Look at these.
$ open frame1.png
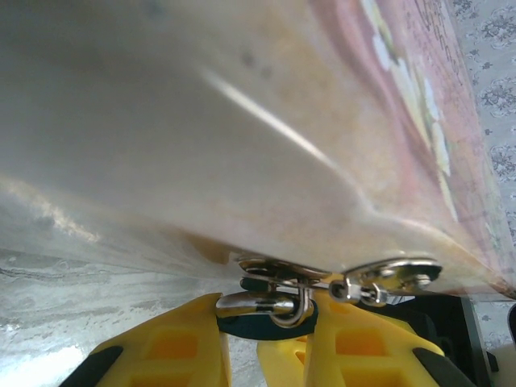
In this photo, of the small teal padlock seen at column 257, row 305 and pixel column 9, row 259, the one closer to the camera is the small teal padlock seen at column 257, row 305.
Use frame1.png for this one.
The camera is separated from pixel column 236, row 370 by 212 mm.
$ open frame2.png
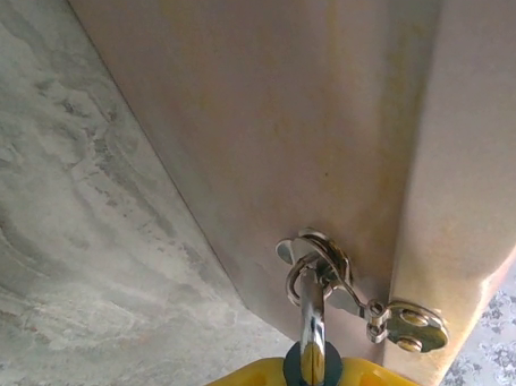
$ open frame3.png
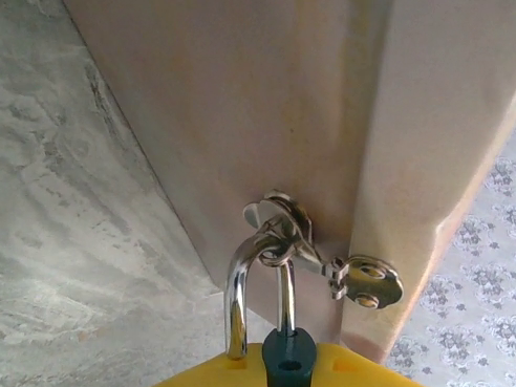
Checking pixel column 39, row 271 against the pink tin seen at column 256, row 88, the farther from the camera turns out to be pixel column 39, row 271.
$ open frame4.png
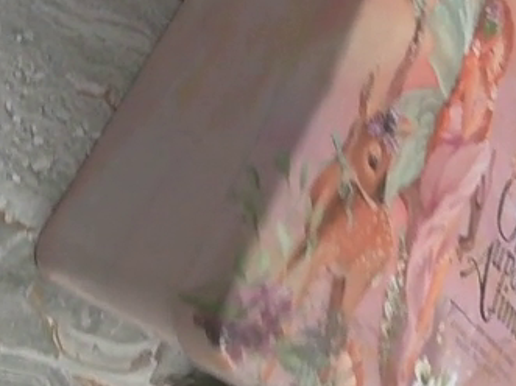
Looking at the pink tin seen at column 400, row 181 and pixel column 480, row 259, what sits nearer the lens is the pink tin seen at column 400, row 181.
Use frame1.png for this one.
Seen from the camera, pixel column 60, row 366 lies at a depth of 122 mm.
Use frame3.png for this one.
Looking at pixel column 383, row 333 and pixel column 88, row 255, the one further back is pixel column 88, row 255.
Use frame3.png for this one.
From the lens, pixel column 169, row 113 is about 90 mm away.
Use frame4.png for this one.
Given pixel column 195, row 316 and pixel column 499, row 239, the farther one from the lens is pixel column 499, row 239.
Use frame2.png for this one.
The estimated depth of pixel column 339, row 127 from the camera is 62 mm.
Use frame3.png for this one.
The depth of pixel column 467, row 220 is 676 mm.
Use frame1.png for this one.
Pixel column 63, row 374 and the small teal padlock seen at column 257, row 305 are 101 mm apart.
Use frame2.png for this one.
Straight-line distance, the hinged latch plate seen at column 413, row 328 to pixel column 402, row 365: 30 mm.
